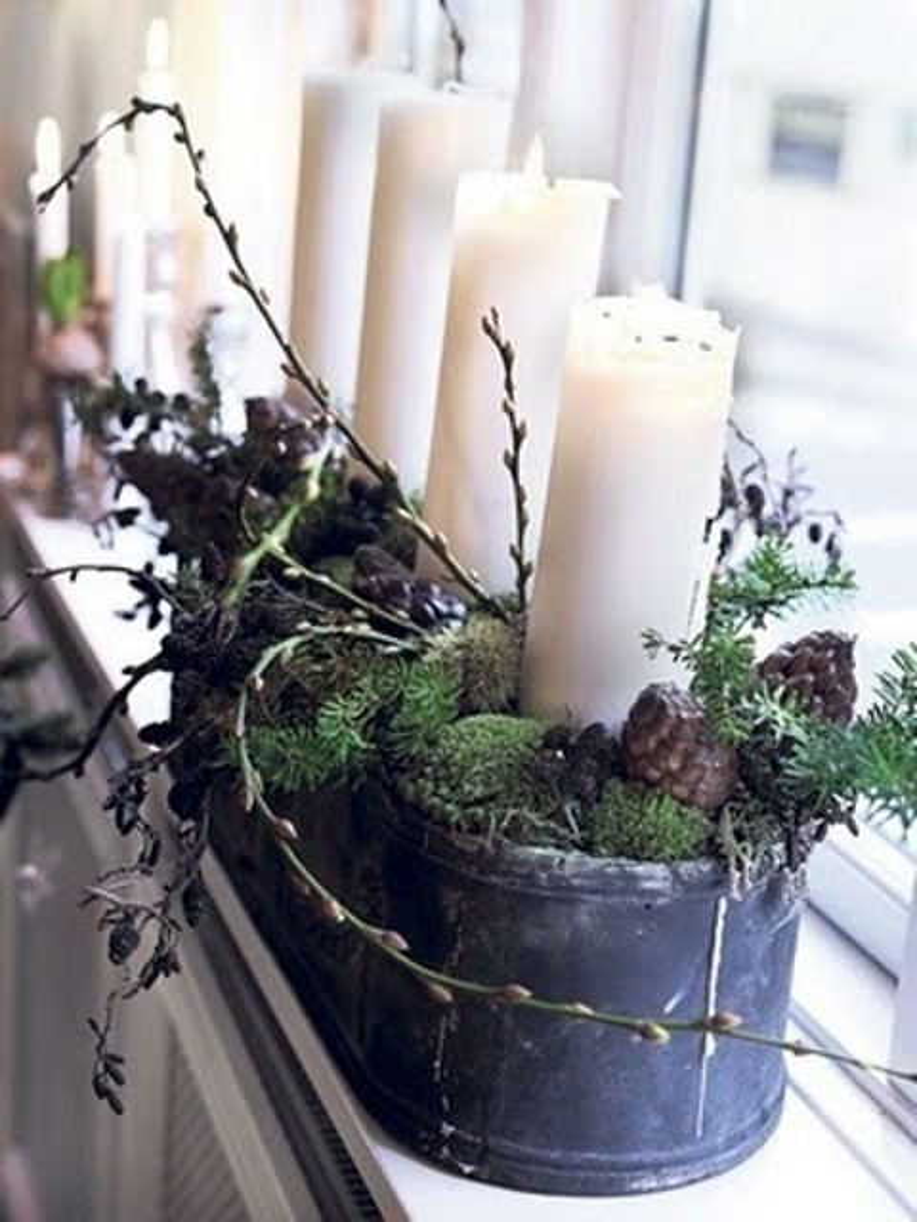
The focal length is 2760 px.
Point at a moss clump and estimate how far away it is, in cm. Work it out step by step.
Location: (486, 779)
Edges: (428, 751), (568, 831)
Apparent size = sqrt((568 - 428)^2 + (831 - 751)^2) = 161 px
Real size: about 6.4 cm
Depth = focal length * real size / apparent size = 2760 * 6.4 / 161 = 109.7 cm
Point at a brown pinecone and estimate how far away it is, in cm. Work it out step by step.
Location: (677, 747)
Edges: (637, 697), (723, 802)
Apparent size = sqrt((723 - 637)^2 + (802 - 697)^2) = 136 px
Real size: about 5.3 cm
Depth = focal length * real size / apparent size = 2760 * 5.3 / 136 = 107.6 cm
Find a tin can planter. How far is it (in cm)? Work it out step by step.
Location: (554, 953)
Edges: (222, 850), (784, 1085)
Apparent size = sqrt((784 - 222)^2 + (1085 - 850)^2) = 609 px
Real size: about 24.0 cm
Depth = focal length * real size / apparent size = 2760 * 24.0 / 609 = 108.8 cm
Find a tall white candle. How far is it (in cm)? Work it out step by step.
Location: (627, 501)
Edges: (585, 718), (665, 294)
Apparent size = sqrt((665 - 585)^2 + (718 - 294)^2) = 431 px
Real size: about 17.4 cm
Depth = focal length * real size / apparent size = 2760 * 17.4 / 431 = 111.4 cm
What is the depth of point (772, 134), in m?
1.48
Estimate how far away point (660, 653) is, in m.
1.13
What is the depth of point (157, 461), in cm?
146.8
